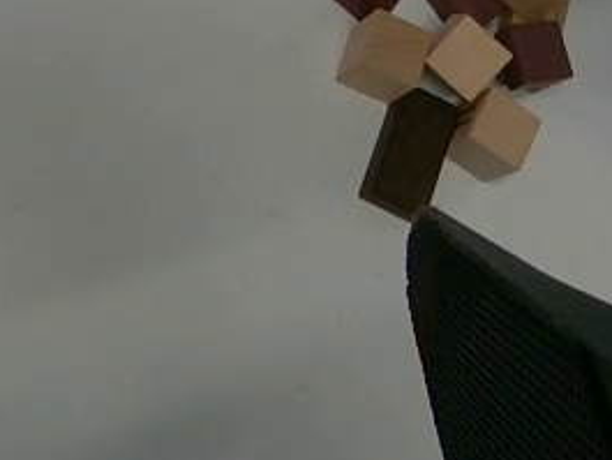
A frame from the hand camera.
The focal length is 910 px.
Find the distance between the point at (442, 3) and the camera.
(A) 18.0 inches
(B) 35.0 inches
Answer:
A
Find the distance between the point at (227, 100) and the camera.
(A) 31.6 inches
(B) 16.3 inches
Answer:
B
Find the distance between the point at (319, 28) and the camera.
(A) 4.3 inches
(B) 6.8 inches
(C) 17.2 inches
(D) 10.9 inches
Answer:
C
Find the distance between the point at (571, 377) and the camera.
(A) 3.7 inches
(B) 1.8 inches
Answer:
A
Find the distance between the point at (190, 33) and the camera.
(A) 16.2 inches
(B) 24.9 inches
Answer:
A
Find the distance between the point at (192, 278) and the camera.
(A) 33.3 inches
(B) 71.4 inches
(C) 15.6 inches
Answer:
C
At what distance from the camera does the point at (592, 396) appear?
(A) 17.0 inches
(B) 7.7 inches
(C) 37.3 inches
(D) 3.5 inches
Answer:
D
